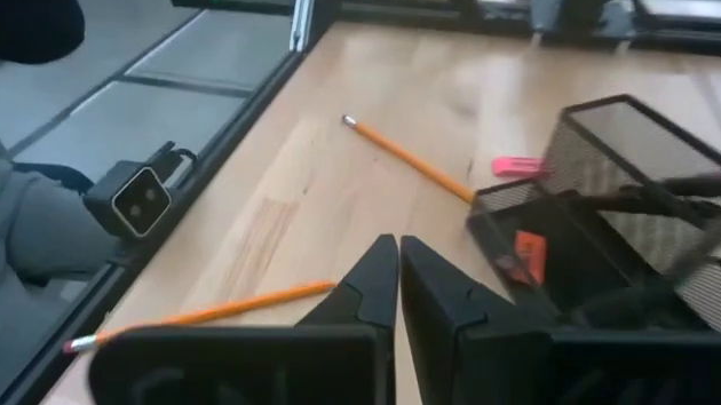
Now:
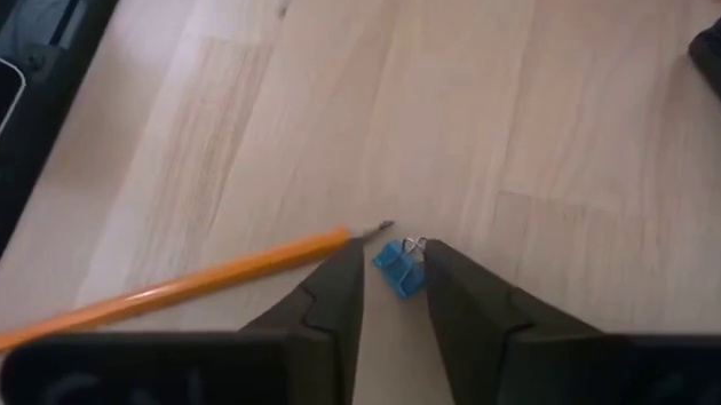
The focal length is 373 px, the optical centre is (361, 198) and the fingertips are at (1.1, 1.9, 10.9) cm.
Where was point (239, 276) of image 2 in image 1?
[277, 298]
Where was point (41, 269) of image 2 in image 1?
[156, 296]
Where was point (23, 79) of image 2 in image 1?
[169, 203]
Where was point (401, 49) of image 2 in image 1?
[357, 214]
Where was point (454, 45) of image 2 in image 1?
[380, 215]
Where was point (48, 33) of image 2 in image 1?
[178, 185]
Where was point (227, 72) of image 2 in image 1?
[274, 214]
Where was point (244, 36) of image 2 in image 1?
[285, 199]
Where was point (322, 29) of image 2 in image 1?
[323, 201]
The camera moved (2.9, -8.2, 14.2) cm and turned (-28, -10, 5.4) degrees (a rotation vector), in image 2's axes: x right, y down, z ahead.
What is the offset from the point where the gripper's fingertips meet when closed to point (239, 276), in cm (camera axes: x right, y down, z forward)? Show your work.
Match in image 1: (277, 298)
Lens distortion: small
With the camera's turn undone = (277, 298) rotated by (28, 10, -5.4) degrees = (346, 116)
Disparity in y = 116 - 276 = -160 px
Pixels from centre = 116 - 198 = -82 px
Depth = (focal length * move down - pixels from centre * move ahead) / disparity = (373 * (-8.2) - (-82) * 14.2) / (-160) = (-3058.6 - (-1164.4)) / (-160) = -1894.2 / (-160) = 11.8 cm
Right of the camera = (x - centre x) * depth / focal length = (239 - 361) * 11.8 / 373 = -3.9 cm
Down from the camera = (y - centre y) * depth / focal length = (276 - 198) * 11.8 / 373 = 2.5 cm
From the fingertips = (right, down, depth) - fingertips = (-3.9, 2.5, 11.8) - (1.1, 1.9, 10.9) = (-5.0, 0.6, 0.9) cm
Between the fingers? maybe
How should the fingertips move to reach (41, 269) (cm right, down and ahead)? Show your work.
Match in image 1: (156, 296)
Lens distortion: small
With the camera's turn undone = (156, 296) rotated by (28, 10, -5.4) degrees = (238, 124)
Disparity in x = 238 - 41 = 197 px
Pixels from centre = 238 - 361 = -123 px
Depth = (focal length * move right - pixels from centre * move ahead) / disparity = (373 * 2.9 - (-123) * 14.2) / 197 = (1081.7 - (-1746.6)) / 197 = 2828.3 / 197 = 14.4 cm
Right of the camera ≈ -12.5 cm
Down from the camera ≈ 2.8 cm
From the fingertips = (right, down, depth) - fingertips = (-12.5, 2.8, 14.4) - (1.1, 1.9, 10.9) = (-13.6, 0.9, 3.5) cm
Between the fingers? no
